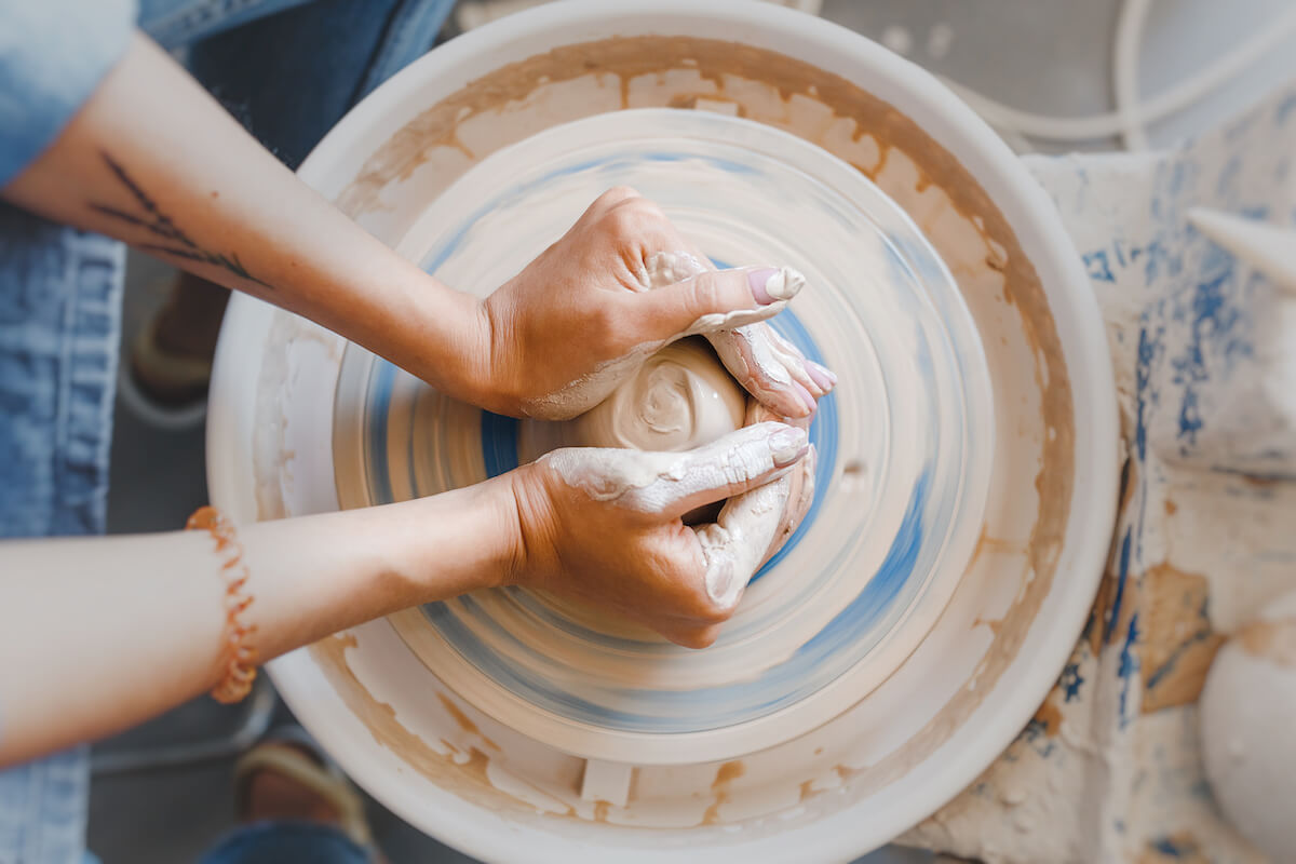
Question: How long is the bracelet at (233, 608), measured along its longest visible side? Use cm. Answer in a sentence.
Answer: I'd say 7.0 cm.

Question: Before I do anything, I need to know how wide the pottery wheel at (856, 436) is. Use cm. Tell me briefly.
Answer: Roughly 32.1 cm.

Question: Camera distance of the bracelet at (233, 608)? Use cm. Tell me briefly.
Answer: Approximately 32.3 cm.

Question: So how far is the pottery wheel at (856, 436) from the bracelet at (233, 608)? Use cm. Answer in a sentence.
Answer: The distance is about 28.9 cm.

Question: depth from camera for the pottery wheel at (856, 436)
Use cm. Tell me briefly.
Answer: Estimated at 45.3 cm.

